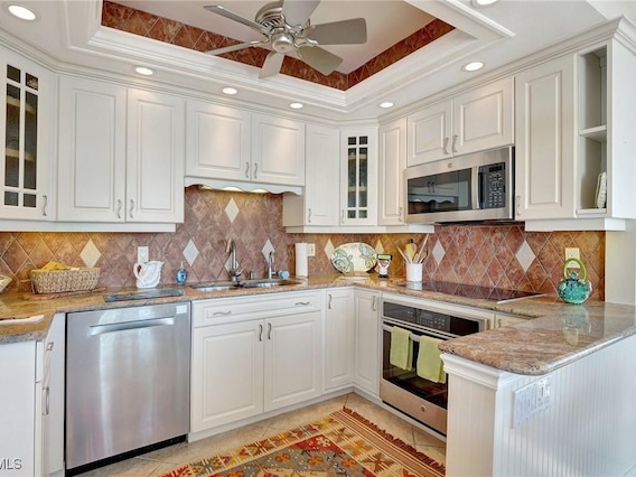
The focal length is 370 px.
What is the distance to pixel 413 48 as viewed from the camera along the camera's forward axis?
2.79 m

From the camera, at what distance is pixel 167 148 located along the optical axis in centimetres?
252

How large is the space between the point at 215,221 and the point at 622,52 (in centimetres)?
275

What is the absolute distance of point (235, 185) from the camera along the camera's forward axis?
2.82 metres

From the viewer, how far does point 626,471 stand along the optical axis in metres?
1.88

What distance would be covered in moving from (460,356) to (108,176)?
88.5 inches

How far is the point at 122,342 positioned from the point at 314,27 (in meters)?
1.97

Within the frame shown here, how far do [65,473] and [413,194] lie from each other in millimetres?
2865

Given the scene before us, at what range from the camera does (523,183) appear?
226 cm

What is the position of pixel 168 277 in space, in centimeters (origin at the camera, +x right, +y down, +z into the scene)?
(-115, 30, 279)

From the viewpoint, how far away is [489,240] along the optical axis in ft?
9.13

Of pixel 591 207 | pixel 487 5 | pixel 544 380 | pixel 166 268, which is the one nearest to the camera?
pixel 544 380

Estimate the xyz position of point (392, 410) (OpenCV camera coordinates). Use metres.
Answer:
(0.54, 1.26, 2.74)

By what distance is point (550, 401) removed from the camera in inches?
54.1

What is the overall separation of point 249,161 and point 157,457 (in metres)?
2.06

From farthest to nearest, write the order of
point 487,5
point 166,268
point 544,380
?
point 166,268 > point 487,5 > point 544,380

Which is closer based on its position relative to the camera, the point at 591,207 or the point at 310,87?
the point at 591,207

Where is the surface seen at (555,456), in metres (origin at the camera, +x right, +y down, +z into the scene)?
(0.88, 0.81, 1.42)

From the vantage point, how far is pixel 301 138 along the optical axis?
314 centimetres

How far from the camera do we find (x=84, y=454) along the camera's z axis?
1957 mm

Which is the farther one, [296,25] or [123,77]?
[123,77]

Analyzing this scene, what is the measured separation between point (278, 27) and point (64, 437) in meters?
2.37
